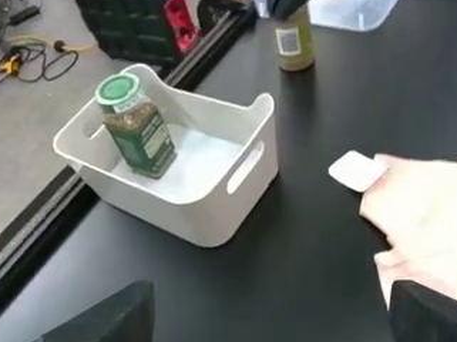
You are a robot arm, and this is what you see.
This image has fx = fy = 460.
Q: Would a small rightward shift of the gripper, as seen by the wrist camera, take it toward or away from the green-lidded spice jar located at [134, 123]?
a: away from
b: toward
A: a
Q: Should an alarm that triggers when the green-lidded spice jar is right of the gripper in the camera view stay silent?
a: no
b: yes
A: b
